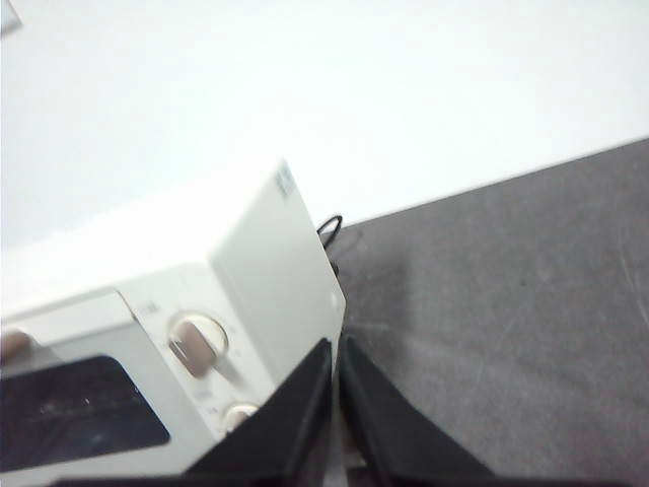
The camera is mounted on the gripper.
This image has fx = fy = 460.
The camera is 28.3cm above the table.
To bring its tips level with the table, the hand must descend 21.1cm.
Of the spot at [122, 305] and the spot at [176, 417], the spot at [176, 417] is lower.
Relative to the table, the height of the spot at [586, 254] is 0.0cm.
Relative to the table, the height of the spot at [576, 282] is 0.0cm.
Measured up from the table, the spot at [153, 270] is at 20.6cm.
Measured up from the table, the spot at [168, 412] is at 10.1cm.
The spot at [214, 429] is 8.0cm above the table.
